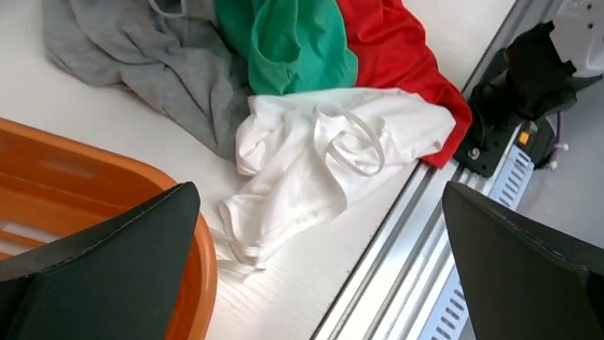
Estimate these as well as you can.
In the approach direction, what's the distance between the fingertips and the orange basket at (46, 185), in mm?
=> 101 mm.
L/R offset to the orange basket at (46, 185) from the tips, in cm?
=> Left: 21.7 cm.
